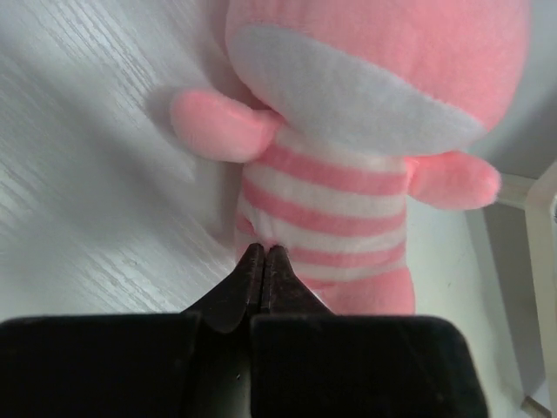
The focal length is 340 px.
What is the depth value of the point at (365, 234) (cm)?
Roughly 15.4 centimetres.

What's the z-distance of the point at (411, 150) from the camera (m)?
About 0.139 metres from the camera.

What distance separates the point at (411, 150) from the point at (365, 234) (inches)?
Around 1.6 inches.

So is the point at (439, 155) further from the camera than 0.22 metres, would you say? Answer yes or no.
no

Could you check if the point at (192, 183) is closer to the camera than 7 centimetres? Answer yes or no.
no

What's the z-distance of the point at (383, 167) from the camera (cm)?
The depth is 14.5 centimetres.

